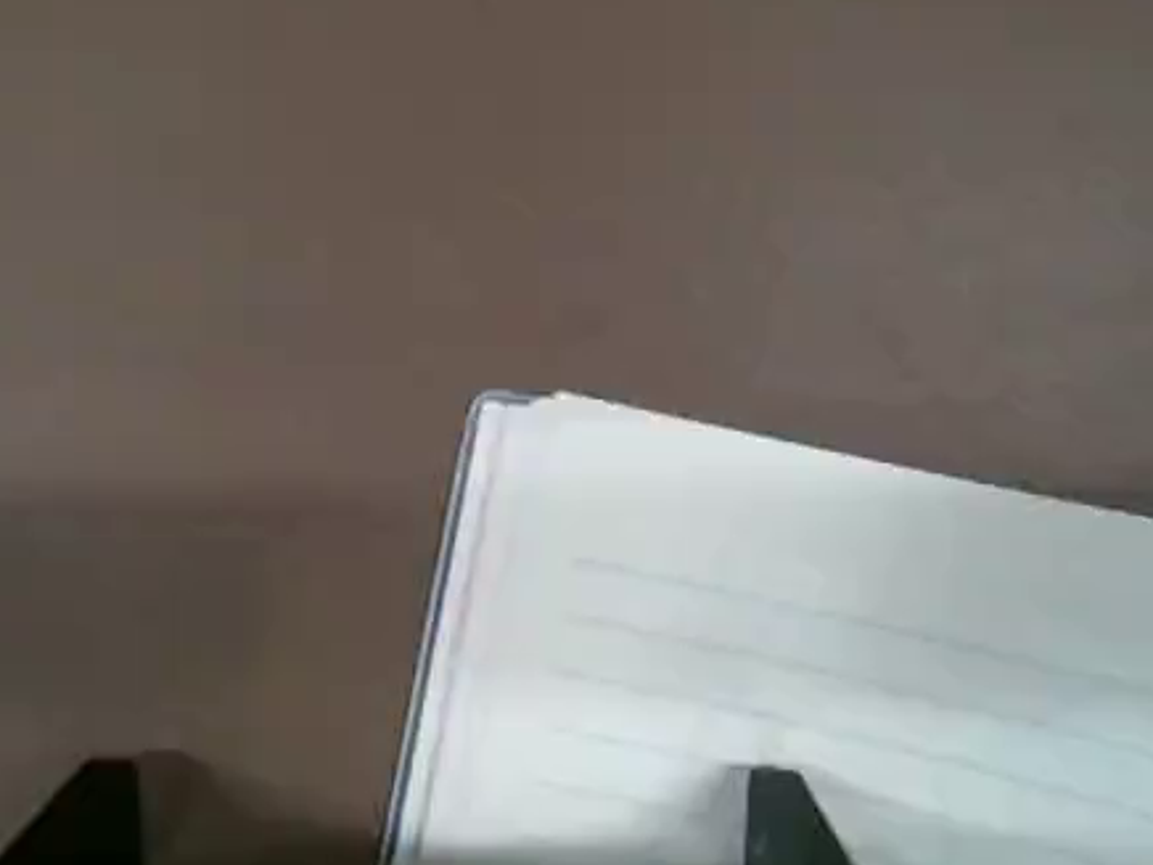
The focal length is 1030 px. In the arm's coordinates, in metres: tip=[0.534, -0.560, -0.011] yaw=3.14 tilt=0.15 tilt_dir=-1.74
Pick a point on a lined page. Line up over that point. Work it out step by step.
Lined page: pixel (921, 644)
Spot straight below the gripper: (447, 778)
Gap right in the image ≈ 0.066 m
Gap up in the image ≈ 0.022 m
Image right, in the arm's axes = (cos(yaw), sin(yaw)) = (cos(3.14), sin(3.14)) = (-1.000, 0.002)
Image up, in the arm's axes = (-sin(yaw), cos(yaw)) = (-0.002, -1.000)
Move = gap right * image right + gap up * image up = 0.066 * (-1.000, 0.002) + 0.022 * (-0.002, -1.000) = (-0.066, -0.022) m
Goal = tip + move = (0.534, -0.560) + (-0.066, -0.022) = (0.468, -0.582) m
Length of the move = sqrt((-0.066)^2 + (-0.022)^2) = 0.070 m
Lined up to begin with (within 0.02 m)? 0.070 >= 0.02, so no
